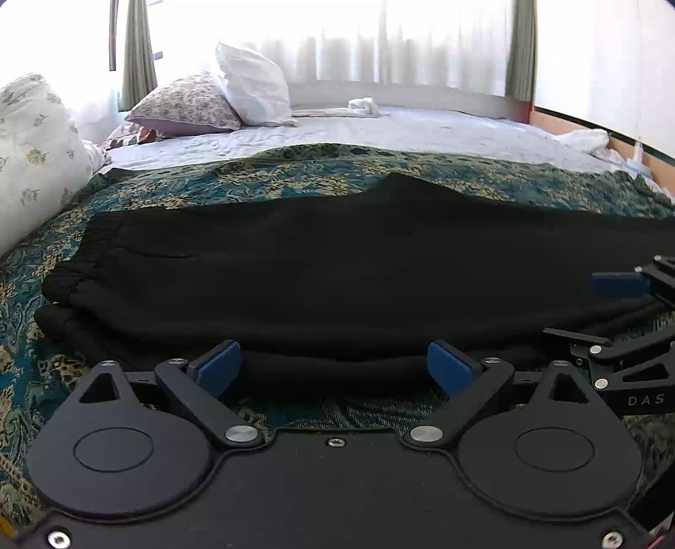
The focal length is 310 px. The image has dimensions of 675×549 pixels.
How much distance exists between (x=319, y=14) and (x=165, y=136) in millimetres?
1053

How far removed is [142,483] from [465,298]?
0.228 meters

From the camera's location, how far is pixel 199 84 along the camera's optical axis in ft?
3.065

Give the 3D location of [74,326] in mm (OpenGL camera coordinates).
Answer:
(-193, -45, -170)

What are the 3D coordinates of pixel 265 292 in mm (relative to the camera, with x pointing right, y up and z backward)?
(-50, -19, -219)

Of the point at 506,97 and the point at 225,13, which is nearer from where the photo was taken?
the point at 225,13

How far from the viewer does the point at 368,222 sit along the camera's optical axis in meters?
0.322

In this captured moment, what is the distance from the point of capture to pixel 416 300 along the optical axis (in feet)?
0.725

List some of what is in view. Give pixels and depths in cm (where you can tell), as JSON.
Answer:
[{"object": "teal patterned bedspread", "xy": [295, 178], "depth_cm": 47.4}, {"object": "white sheet", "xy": [422, 131]}]

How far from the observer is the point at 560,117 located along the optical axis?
1230 mm

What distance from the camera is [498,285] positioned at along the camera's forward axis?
23.7 centimetres

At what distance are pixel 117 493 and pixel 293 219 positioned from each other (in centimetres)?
29.2

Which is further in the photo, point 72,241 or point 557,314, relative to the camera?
point 72,241

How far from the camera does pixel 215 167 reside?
1.774ft

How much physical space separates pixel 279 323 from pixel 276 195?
252 mm

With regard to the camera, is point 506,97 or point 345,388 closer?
point 345,388

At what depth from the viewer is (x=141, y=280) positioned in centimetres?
22.2

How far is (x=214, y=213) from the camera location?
12.02 inches
